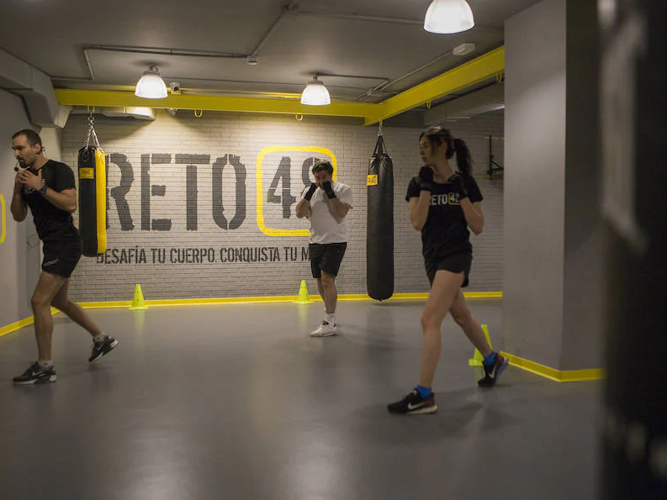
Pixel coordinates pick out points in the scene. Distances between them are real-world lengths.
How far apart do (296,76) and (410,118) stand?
3.02 m

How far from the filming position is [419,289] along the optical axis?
986cm

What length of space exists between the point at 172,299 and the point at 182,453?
248 inches

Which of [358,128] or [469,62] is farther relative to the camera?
[358,128]

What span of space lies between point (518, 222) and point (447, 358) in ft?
4.35

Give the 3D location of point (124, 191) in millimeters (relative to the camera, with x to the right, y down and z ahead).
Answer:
(-3147, -888, 8700)

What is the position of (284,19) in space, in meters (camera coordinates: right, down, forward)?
(-0.44, -2.07, 5.22)

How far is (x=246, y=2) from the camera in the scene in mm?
4851

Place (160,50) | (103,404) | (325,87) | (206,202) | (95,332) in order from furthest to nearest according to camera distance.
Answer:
(206,202) → (325,87) → (160,50) → (95,332) → (103,404)

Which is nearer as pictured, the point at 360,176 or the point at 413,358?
the point at 413,358

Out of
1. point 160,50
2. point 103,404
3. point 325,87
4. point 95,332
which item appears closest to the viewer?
point 103,404

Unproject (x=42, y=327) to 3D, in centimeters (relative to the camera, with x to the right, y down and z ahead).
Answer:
(-211, 56, 416)

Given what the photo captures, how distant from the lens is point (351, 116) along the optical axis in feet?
29.8

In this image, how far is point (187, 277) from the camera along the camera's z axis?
8.97 m

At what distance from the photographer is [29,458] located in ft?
9.10

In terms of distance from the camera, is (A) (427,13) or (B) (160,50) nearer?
(A) (427,13)

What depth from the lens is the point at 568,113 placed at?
4312 millimetres

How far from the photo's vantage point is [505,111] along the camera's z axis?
16.7 ft

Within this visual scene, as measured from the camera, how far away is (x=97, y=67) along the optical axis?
681 centimetres

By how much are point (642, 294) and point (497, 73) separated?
19.9 feet

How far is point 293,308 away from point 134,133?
3.60m

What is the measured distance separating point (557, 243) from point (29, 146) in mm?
3939

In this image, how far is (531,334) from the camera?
4.72 metres
